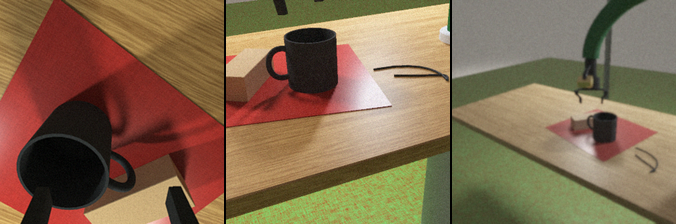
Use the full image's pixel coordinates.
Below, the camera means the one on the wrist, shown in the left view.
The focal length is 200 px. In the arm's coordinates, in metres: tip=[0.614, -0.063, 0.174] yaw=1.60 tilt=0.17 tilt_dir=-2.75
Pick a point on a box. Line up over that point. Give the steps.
Box: at (140, 197)
Spot straight below the gripper: (114, 106)
Gap right in the image ≈ 0.033 m
Gap up in the image ≈ -0.106 m
Image right, in the arm's axes = (cos(yaw), sin(yaw)) = (cos(1.60), sin(1.60)) = (-0.029, 1.000)
Image up, in the arm's axes = (-sin(yaw), cos(yaw)) = (-1.000, -0.029)
Move = gap right · image right + gap up · image up = 0.033 · (-0.029, 1.000) + (-0.106) · (-1.000, -0.029) = (0.105, 0.036) m
New position = tip + move = (0.614, -0.063) + (0.105, 0.036) = (0.719, -0.027) m
Distance to move = √(0.105² + 0.036²) = 0.111 m
Lined up before moving (within 0.02 m)? 0.111 ≥ 0.02, so no
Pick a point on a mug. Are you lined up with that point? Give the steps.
Mug: at (72, 158)
Spot straight below the gripper: (114, 106)
Gap right in the image ≈ -0.059 m
Gap up in the image ≈ -0.078 m
Image right, in the arm's axes = (cos(yaw), sin(yaw)) = (cos(1.60), sin(1.60)) = (-0.029, 1.000)
Image up, in the arm's axes = (-sin(yaw), cos(yaw)) = (-1.000, -0.029)
Move = gap right · image right + gap up · image up = -0.059 · (-0.029, 1.000) + (-0.078) · (-1.000, -0.029) = (0.080, -0.057) m
New position = tip + move = (0.614, -0.063) + (0.080, -0.057) = (0.694, -0.120) m
Distance to move = √(0.080² + (-0.057)²) = 0.098 m
Lined up (within 0.02 m)? 0.098 ≥ 0.02, so no
